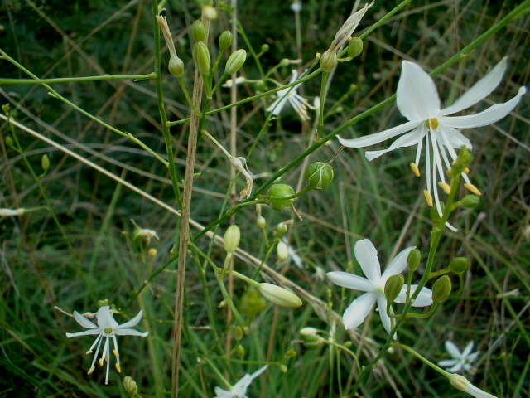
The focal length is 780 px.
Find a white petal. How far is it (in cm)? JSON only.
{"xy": [484, 114], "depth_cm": 14.6}
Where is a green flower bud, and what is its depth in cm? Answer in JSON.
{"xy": [279, 295], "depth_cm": 14.6}
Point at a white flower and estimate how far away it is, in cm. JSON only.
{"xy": [436, 124], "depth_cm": 15.3}
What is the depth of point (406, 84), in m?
0.138
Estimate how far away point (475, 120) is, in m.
0.148
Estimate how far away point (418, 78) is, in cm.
13.8
